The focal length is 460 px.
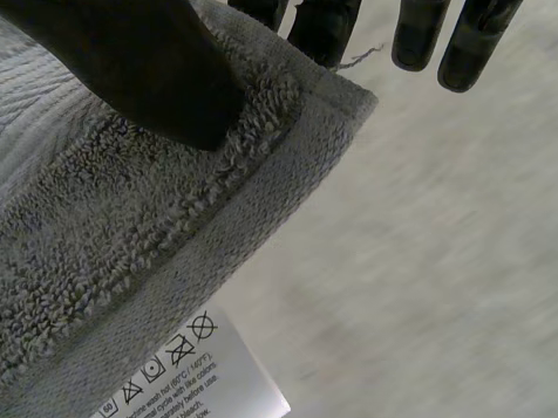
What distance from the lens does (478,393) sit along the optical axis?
1.653ft

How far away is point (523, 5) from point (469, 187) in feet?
0.696

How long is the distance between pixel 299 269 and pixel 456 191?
0.204 metres

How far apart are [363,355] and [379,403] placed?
0.181 feet

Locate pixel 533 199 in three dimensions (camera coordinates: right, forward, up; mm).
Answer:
(274, 495, 10)

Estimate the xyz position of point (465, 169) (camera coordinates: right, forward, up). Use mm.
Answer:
(209, 516, 45)

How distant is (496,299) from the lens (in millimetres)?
502

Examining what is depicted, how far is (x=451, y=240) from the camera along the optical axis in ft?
1.698

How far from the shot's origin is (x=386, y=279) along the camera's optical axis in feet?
1.762

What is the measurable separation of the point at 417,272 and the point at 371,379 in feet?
0.444

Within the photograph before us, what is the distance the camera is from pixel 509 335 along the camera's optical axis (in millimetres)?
497

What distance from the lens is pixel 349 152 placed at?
0.556m

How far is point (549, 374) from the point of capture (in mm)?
485

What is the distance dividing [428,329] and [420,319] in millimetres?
14

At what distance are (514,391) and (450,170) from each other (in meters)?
0.245

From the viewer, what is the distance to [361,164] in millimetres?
551

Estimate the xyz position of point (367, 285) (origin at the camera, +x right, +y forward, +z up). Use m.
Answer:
(0.103, 0.543, -0.088)

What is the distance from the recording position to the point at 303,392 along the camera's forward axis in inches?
22.06
